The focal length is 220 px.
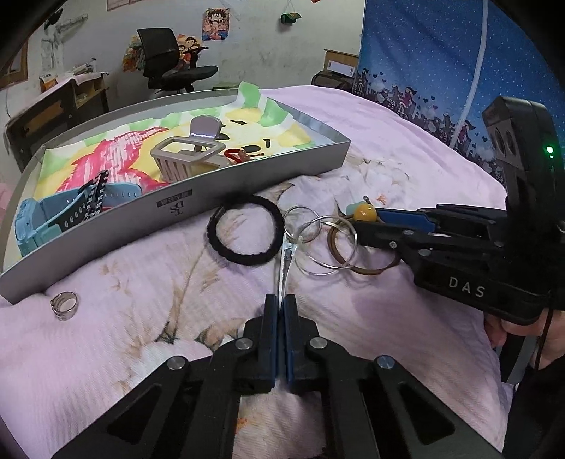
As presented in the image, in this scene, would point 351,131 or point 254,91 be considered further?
point 351,131

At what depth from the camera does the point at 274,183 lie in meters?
0.170

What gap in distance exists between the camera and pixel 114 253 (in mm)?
103

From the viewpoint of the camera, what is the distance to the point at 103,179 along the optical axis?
0.119m

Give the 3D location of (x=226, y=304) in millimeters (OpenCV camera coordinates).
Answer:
(-25, 28, 99)

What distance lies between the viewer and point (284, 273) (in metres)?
0.124

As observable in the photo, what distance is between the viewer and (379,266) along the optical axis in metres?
0.134

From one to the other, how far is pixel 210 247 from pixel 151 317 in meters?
0.054

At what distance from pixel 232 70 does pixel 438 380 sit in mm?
2408

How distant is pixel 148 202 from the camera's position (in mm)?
107

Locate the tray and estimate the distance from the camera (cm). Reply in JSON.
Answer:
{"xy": [247, 185], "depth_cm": 15.3}

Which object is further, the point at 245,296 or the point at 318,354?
the point at 245,296

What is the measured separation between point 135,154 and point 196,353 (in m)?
0.217

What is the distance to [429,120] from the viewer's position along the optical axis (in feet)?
2.657

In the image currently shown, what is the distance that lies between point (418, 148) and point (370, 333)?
416 millimetres

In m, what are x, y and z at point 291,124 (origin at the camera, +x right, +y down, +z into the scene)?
(0.016, -0.161, 0.257)

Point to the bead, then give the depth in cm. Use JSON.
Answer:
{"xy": [366, 212], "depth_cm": 15.4}

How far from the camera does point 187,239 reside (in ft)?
0.398

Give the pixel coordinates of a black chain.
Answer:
(95, 192)

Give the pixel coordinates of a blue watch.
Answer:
(46, 219)

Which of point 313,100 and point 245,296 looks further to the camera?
point 313,100

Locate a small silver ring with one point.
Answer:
[64, 305]

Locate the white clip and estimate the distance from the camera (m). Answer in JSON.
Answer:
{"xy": [287, 260], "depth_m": 0.131}
